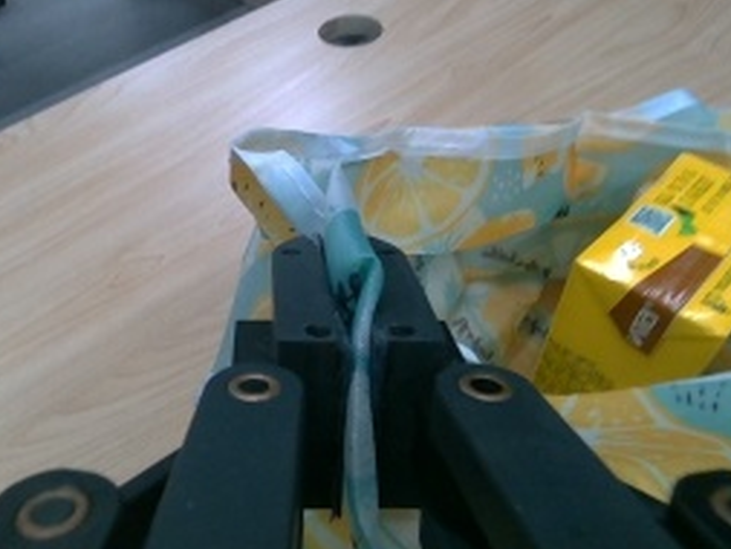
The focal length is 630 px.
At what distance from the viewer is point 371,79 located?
0.435 m

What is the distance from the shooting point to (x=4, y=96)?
1449mm

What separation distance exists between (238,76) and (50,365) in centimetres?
25.3

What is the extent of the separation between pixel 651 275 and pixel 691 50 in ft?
1.108

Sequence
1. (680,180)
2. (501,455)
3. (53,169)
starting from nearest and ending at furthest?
(501,455) → (680,180) → (53,169)

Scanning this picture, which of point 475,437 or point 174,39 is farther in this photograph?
point 174,39

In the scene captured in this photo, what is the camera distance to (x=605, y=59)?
1.459ft

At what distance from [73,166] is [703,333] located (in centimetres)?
35.3

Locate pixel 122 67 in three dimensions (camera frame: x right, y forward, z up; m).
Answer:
(-0.623, 1.521, 0.533)

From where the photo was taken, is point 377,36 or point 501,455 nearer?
point 501,455

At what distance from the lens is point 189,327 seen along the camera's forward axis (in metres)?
0.299

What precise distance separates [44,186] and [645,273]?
33.6cm

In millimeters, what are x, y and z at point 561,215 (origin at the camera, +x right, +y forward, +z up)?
(62, 214, 19)

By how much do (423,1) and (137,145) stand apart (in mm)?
263

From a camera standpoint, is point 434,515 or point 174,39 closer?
point 434,515

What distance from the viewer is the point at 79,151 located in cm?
38.9

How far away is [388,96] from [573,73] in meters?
0.122

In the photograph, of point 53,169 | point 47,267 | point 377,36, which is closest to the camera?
point 47,267

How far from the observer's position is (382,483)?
8.6 cm

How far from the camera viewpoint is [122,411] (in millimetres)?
269

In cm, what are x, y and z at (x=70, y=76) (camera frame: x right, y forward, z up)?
(-75.6, 150.0, 51.0)

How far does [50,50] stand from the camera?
1.588 metres

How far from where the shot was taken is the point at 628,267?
0.597ft
